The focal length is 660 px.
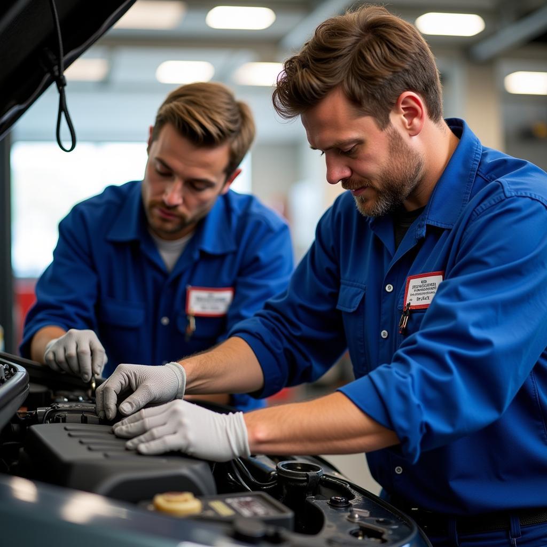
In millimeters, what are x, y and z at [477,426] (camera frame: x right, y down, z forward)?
(289, 216, 930)

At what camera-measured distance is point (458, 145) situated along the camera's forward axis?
124 centimetres

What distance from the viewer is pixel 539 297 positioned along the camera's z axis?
3.23 feet

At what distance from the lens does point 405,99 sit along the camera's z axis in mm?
1198

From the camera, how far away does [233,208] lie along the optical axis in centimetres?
206

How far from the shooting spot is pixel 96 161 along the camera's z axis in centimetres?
952

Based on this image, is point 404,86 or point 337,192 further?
point 337,192

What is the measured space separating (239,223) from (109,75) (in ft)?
17.4

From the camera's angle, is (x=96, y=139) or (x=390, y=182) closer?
(x=390, y=182)

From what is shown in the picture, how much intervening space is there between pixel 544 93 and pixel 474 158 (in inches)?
272

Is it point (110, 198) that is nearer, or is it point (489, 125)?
point (110, 198)

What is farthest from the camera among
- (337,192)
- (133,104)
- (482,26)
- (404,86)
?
(133,104)

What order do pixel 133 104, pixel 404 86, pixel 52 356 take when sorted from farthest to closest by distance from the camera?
pixel 133 104 → pixel 52 356 → pixel 404 86

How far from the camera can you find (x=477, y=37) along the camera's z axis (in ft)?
19.4

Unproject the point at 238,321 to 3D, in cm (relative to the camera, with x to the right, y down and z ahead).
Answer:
(-10, 13, 182)

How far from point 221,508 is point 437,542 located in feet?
1.75

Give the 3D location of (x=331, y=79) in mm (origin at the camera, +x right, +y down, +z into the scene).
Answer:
(104, -348, 1182)

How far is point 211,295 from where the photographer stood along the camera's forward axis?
1.94 m

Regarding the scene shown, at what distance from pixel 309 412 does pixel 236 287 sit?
3.36 feet

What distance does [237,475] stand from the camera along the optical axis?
107 centimetres

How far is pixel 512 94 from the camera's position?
292 inches

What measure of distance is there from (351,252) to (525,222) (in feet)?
1.48

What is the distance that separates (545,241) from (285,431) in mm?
489
